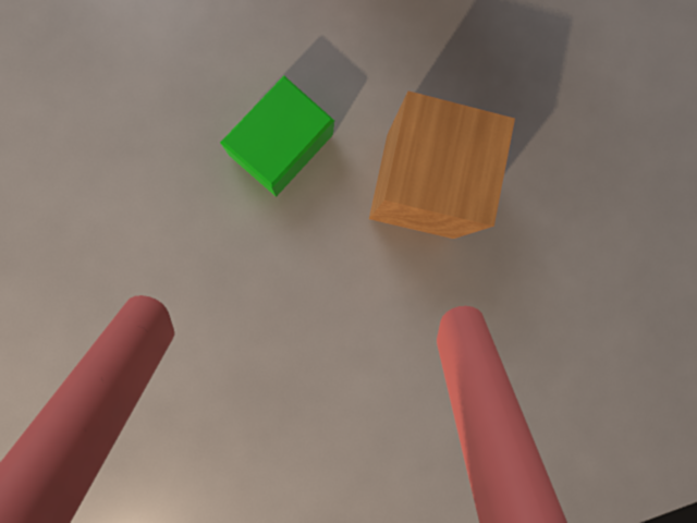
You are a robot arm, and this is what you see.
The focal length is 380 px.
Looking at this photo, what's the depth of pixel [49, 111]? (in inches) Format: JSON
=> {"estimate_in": 7.6}
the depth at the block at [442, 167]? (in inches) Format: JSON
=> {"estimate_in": 6.3}
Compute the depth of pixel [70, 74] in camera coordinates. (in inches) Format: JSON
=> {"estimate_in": 7.7}
